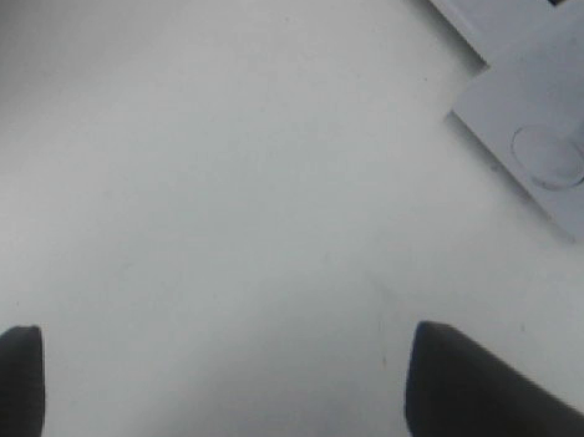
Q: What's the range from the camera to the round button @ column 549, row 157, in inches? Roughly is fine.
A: 11 in
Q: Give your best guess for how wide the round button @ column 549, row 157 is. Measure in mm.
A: 35 mm
